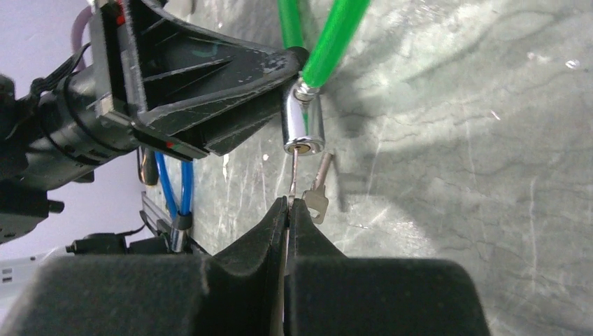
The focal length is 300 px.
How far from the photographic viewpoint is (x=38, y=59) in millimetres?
612

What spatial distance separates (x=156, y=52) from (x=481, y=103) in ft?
0.563

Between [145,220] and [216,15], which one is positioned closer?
[216,15]

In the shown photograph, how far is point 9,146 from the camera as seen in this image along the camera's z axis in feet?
0.610

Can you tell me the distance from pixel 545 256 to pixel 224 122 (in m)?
0.163

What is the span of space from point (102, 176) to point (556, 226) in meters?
0.812

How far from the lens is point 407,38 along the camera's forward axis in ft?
0.434

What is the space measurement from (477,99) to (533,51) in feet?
0.070

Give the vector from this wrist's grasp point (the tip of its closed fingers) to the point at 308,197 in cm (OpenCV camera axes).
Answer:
(0.9, -0.1, 2.3)

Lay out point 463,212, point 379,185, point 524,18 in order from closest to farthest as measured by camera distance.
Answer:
point 524,18 < point 463,212 < point 379,185

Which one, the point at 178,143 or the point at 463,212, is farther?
the point at 178,143

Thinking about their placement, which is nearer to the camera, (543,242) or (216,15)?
(543,242)

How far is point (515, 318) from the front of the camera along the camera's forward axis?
4.29 inches

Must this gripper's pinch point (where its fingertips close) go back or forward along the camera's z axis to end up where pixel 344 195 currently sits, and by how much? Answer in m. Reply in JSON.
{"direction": "forward", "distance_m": 0.025}

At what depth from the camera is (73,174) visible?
0.688 ft

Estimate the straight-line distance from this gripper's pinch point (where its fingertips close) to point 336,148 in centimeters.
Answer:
4.7

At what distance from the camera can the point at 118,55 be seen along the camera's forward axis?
17.1 centimetres

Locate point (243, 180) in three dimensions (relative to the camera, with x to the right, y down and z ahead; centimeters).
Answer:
(-5.4, 1.3, 27.9)

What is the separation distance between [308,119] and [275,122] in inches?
3.31

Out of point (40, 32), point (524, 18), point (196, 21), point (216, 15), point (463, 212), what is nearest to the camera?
point (524, 18)

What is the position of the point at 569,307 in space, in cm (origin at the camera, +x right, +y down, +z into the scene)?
(8.6, 4.5, 9.6)

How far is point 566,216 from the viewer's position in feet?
0.309

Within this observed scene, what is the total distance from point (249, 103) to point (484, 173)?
0.126 m

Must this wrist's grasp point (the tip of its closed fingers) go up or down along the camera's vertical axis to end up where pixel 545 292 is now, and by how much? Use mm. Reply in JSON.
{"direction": "down", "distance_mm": 24}

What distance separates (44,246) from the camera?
0.647m

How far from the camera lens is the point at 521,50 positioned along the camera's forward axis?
0.100 meters

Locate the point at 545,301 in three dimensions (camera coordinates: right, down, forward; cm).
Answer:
(8.2, 4.5, 10.1)
